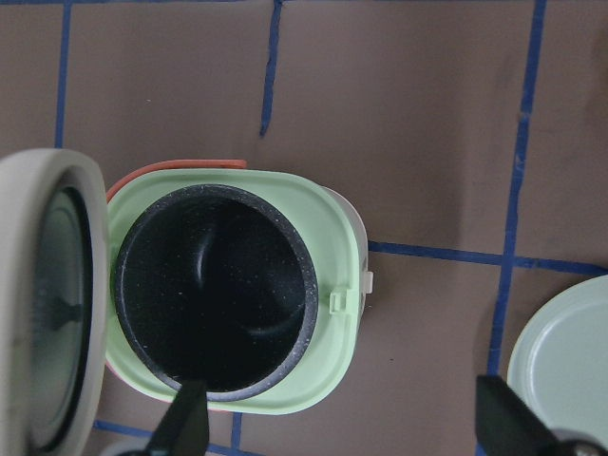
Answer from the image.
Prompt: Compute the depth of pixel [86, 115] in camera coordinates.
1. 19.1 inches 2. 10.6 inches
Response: 1.

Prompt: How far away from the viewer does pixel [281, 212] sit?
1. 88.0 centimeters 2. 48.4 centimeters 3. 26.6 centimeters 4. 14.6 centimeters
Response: 3.

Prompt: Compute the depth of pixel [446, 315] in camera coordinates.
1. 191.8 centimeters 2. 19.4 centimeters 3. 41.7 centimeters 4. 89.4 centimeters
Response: 3.

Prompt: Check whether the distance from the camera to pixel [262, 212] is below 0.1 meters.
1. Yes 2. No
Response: 2.

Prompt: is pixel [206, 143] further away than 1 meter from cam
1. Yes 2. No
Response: 2.

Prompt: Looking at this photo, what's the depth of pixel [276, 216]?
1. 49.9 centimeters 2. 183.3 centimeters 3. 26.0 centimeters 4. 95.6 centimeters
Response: 3.

